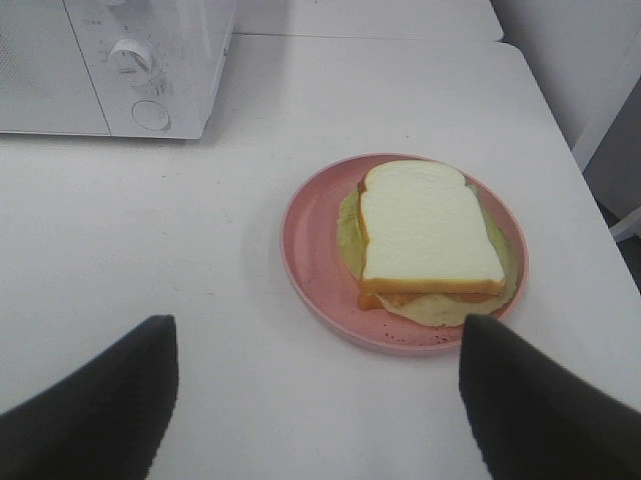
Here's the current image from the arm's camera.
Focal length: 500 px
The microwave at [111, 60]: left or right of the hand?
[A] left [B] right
A
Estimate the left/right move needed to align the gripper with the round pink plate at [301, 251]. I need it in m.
0.010 meters left
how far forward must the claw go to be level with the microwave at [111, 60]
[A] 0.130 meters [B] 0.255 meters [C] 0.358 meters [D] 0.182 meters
C
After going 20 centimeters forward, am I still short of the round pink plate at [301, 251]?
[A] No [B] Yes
B
